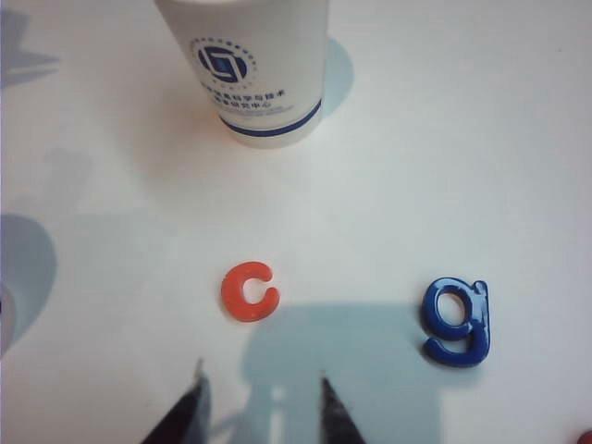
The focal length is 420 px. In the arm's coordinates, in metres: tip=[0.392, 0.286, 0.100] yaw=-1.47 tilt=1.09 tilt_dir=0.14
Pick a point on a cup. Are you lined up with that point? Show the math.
Cup: at (255, 53)
Where the gripper would land, going straight down: (289, 416)
Offset right in the picture ~ -0.009 m
Offset up in the picture ~ 0.109 m
Picture right, in the arm's axes = (cos(yaw), sin(yaw)) = (cos(-1.47), sin(-1.47)) = (0.101, -0.995)
Picture up, in the arm's axes = (-sin(yaw), cos(yaw)) = (0.995, 0.101)
Move = offset right * picture right + offset up * picture up = -0.009 * (0.101, -0.995) + 0.109 * (0.995, 0.101) = (0.108, 0.020) m
Target = tip + move = (0.392, 0.286) + (0.108, 0.020) = (0.500, 0.306) m
Length of the move = sqrt(0.108**2 + 0.020**2) = 0.110 m
Lined up (within 0.02 m)? 0.110 >= 0.02, so no
